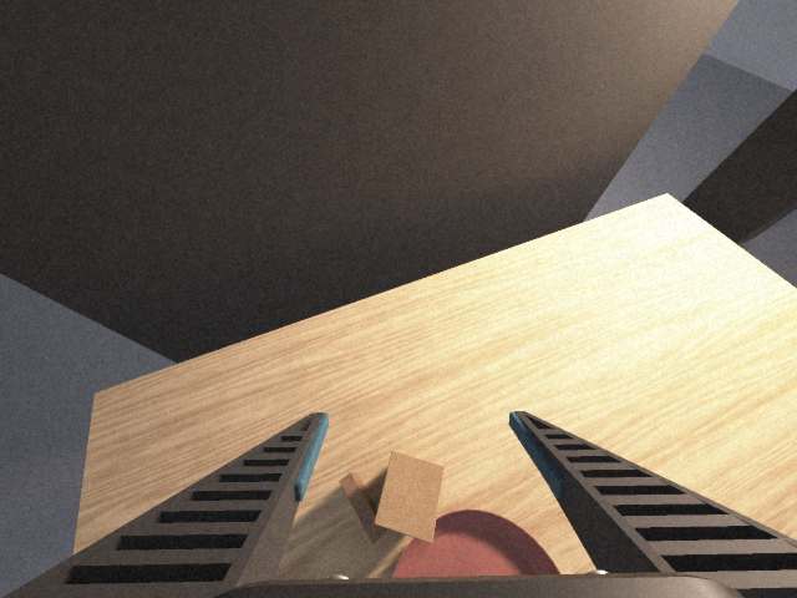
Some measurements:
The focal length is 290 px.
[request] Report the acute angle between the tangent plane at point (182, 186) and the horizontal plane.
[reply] 90°.
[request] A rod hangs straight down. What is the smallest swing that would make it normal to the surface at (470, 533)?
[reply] 3°.
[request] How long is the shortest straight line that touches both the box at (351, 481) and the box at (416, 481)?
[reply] 0.9 centimetres.
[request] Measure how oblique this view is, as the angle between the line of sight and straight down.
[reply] 31°.
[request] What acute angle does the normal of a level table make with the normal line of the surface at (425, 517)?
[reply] 0°.
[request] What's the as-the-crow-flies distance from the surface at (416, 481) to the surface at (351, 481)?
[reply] 15.3 centimetres.
